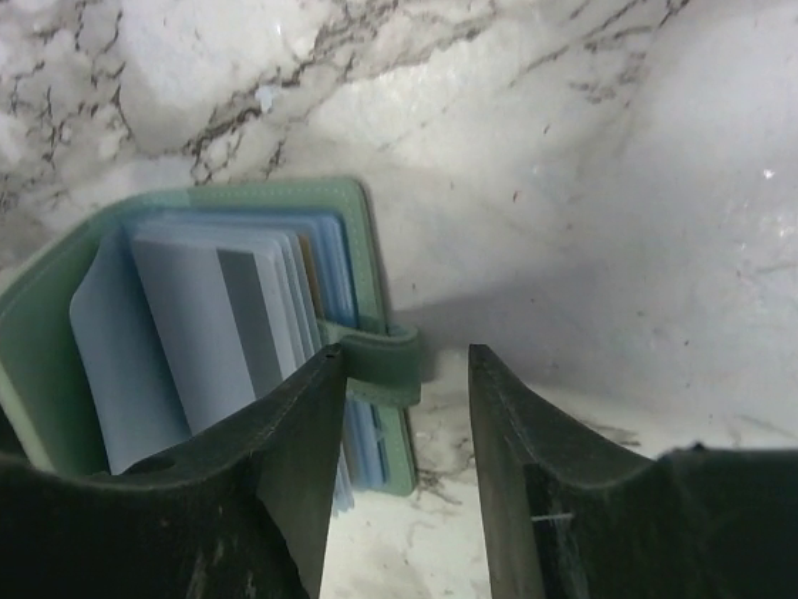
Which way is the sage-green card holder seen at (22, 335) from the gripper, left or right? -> left
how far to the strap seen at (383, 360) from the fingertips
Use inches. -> 0.3 inches
